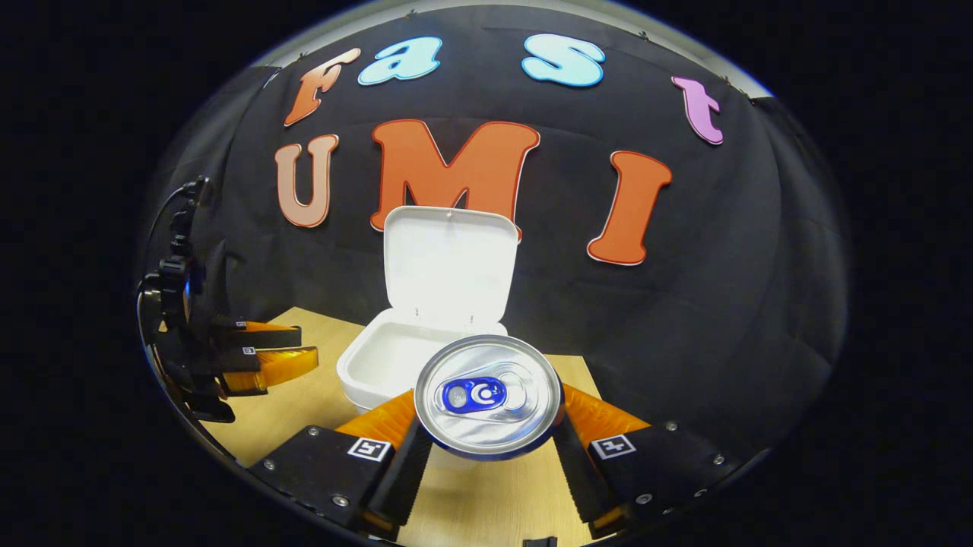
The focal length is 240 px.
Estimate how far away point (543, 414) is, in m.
0.10
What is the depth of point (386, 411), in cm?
9.9
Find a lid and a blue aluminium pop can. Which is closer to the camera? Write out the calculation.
Lid: at (451, 245), depth ≈ 33.4 cm
Blue aluminium pop can: at (488, 386), depth ≈ 10.4 cm
Depths: 10.4 < 33.4
Closer: blue aluminium pop can
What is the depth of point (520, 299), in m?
0.59
